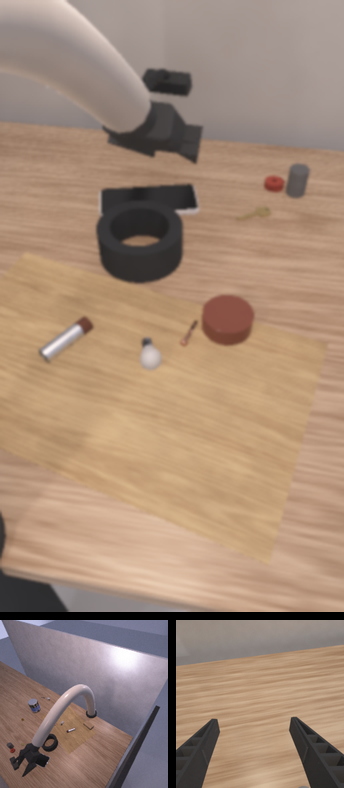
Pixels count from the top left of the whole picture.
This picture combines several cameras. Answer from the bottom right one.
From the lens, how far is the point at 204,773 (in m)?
0.078

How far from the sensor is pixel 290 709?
5.26 inches

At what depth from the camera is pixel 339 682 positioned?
150mm

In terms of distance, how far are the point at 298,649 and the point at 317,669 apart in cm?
6.1

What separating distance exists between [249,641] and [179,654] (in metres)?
0.094

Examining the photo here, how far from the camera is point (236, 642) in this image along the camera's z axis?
15.2 cm

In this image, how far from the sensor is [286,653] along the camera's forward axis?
15.6cm

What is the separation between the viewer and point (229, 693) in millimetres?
133

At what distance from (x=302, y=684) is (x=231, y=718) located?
3.70 inches

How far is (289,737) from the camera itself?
0.124 m

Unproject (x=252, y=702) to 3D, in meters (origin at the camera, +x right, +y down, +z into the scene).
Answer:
(-0.008, -0.001, 0.132)

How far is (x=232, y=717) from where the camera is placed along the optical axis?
125mm

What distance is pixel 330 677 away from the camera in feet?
0.495

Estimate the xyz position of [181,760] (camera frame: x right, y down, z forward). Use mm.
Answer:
(-44, 31, 63)

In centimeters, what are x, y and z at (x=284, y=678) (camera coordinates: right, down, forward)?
(3.0, -3.2, 14.5)

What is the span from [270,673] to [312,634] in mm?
90

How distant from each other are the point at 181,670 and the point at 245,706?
0.296 ft
